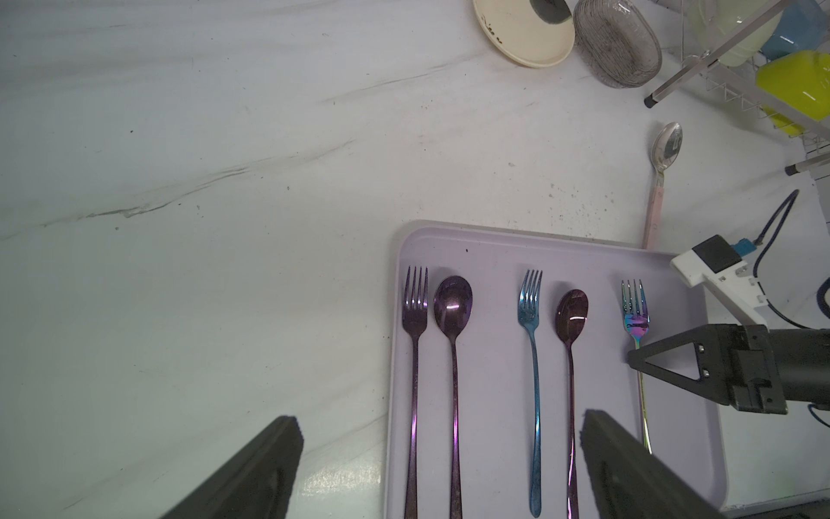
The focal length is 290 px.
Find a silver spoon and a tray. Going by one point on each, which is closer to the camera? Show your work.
Silver spoon: at (670, 139), depth ≈ 40.2 cm
Tray: at (488, 256), depth ≈ 30.8 cm
Compare the depths: 30.8 < 40.2
Answer: tray
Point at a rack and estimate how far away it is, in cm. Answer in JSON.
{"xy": [739, 89], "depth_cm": 39.9}
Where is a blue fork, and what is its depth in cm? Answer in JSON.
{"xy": [528, 296], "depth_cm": 30.6}
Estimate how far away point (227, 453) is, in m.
0.219
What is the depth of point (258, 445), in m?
0.077
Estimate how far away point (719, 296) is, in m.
0.267
